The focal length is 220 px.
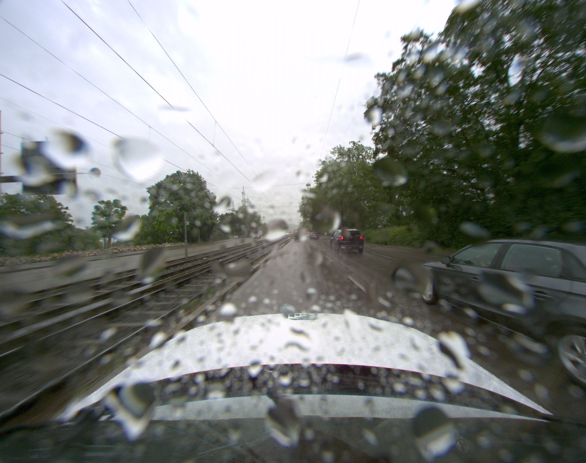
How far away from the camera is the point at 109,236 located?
2651cm

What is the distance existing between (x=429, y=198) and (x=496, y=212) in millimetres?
5247

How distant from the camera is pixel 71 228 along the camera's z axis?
32.5 metres

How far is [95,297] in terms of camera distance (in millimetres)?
6352

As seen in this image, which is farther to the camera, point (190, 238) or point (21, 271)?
point (190, 238)

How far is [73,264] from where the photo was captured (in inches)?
692

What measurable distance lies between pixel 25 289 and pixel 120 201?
2257 cm

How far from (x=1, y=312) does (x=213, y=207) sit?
47966 millimetres

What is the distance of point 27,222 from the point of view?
28.8 metres

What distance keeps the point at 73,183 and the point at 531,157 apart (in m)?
24.4

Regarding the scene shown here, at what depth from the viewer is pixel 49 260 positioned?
18958mm

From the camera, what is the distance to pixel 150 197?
43.7 m

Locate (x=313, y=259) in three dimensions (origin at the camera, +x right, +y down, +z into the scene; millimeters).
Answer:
(905, 1571, 11768)

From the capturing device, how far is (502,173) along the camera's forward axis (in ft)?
31.4

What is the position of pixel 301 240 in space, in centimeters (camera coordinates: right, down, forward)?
(62, 161, 3580)

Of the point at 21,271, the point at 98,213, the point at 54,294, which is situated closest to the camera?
the point at 54,294

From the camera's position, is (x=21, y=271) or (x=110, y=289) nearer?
(x=110, y=289)

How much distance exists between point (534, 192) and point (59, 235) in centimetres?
4909

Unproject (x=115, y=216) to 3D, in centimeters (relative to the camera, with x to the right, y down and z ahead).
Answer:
(-2187, -168, 2643)

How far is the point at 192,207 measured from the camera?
4415 cm

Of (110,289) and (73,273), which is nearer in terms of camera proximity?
(110,289)

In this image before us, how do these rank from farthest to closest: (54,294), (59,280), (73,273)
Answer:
1. (73,273)
2. (59,280)
3. (54,294)

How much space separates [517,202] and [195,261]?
58.0 ft
